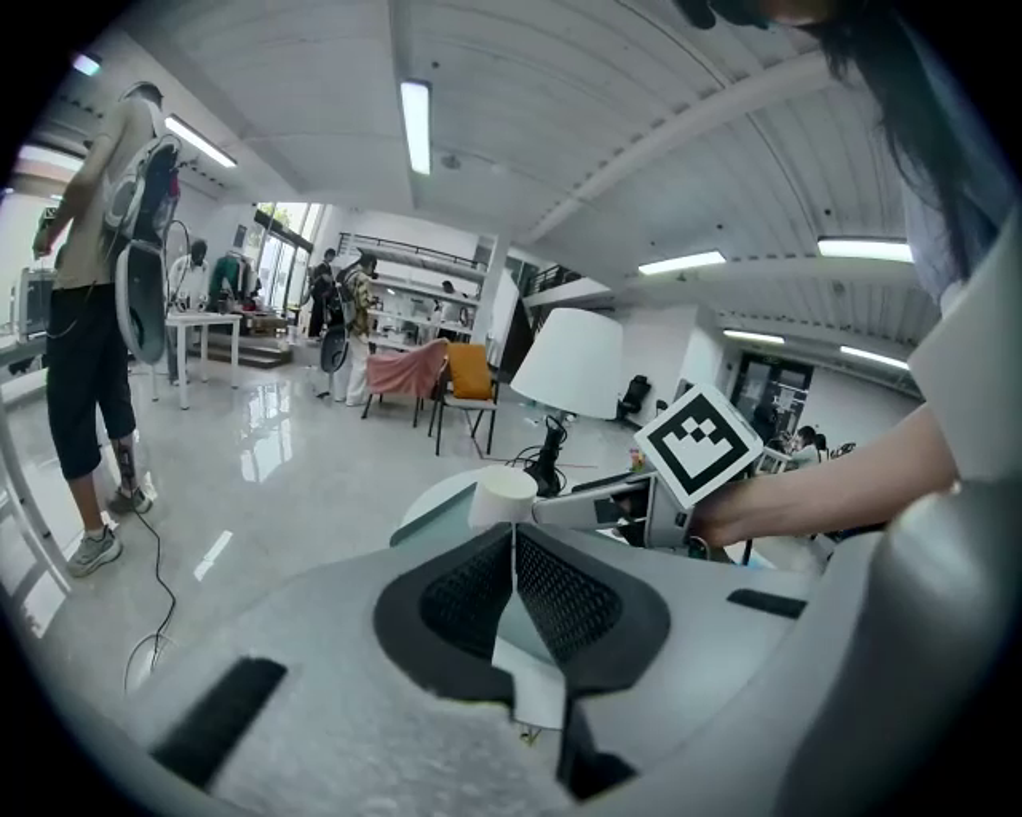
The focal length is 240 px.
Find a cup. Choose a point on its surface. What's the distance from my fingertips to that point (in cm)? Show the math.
Where the fingertips would meet: pixel (528, 518), depth ≈ 11.0 cm
Cup: pixel (502, 498), depth ≈ 28.4 cm
Ahead = object depth − fingertip depth = 28.4 − 11.0 = 17.4 cm
Right of the fingertips ≈ -2.0 cm
Down from the fingertips ≈ 5.9 cm
Distance = √(ahead² + right² + down²) = √(17.4² + (-2.0)² + 5.9²) = 18.5 cm
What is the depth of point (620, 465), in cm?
258.5
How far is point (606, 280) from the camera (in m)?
3.92
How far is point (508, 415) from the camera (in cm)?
326.8
